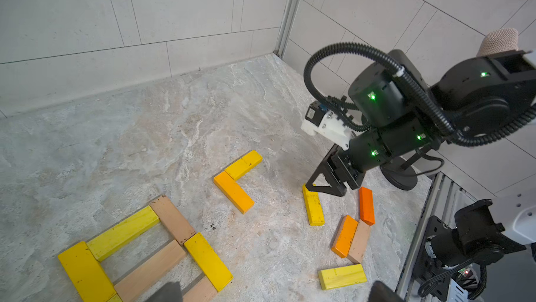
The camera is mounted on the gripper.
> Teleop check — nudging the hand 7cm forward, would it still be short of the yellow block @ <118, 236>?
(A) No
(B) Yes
(B) Yes
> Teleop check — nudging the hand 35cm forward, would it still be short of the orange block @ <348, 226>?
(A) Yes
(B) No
(B) No
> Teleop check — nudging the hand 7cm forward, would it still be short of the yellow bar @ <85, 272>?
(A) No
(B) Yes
(B) Yes
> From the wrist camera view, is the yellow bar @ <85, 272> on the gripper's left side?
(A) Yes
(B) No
(A) Yes
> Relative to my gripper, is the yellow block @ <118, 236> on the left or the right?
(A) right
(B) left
(B) left
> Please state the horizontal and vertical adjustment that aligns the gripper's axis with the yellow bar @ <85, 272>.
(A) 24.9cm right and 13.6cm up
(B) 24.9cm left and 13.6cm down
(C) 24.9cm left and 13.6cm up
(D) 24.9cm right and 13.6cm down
(B) 24.9cm left and 13.6cm down
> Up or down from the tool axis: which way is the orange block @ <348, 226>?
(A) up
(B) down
(B) down
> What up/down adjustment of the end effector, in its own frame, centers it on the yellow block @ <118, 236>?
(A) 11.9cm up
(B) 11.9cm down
(B) 11.9cm down
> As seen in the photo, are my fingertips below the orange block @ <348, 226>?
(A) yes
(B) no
(A) yes
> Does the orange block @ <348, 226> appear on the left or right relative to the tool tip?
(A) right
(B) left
(A) right
